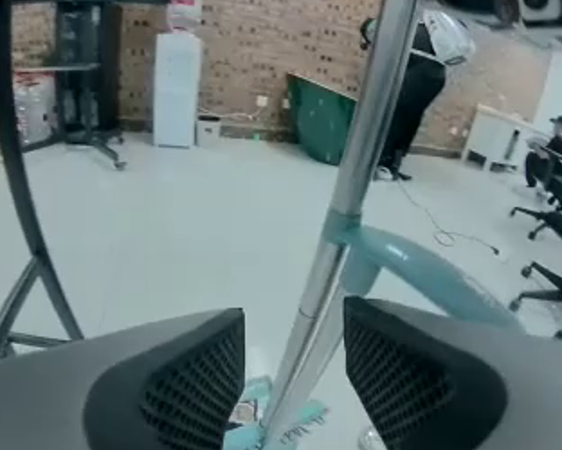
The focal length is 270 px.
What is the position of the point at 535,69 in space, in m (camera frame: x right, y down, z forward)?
(4.244, -2.367, 2.925)

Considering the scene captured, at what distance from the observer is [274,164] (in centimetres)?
201.7

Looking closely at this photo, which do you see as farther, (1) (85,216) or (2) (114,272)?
(1) (85,216)

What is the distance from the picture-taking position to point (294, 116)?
2.112m

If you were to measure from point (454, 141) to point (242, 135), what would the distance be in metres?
2.902

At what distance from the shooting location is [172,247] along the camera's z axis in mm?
1085

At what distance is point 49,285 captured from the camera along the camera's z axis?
1.499ft

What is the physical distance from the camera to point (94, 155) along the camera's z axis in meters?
1.609

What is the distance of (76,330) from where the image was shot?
552 mm

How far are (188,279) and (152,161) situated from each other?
1.101 m

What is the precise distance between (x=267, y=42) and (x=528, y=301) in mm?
2555

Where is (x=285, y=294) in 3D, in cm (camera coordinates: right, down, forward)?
(1.6, 25.5, 100.1)

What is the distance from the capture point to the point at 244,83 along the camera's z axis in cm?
213.5

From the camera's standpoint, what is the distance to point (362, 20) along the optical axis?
203.4 centimetres

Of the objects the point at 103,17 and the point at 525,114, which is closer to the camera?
the point at 103,17

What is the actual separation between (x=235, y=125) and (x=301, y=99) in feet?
2.327

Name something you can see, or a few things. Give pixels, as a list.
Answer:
- broom (370, 78)

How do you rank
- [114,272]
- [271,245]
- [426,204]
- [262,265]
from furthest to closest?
[426,204] > [271,245] > [262,265] > [114,272]
